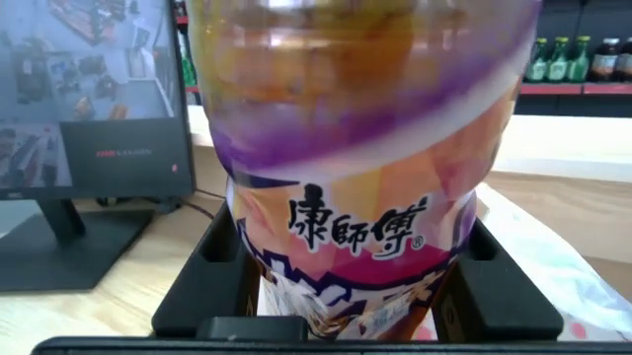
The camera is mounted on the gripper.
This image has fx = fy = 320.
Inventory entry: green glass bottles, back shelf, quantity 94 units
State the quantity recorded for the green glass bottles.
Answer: 94 units
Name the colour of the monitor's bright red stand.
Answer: The stand is black, not red.
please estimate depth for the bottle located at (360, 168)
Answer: 0.055 m.
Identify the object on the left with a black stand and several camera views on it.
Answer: It is a monitor showing what look like surveillance camera feeds.
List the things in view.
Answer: Colourful packaged product, monitor, bottles, shelf, table, black gripper
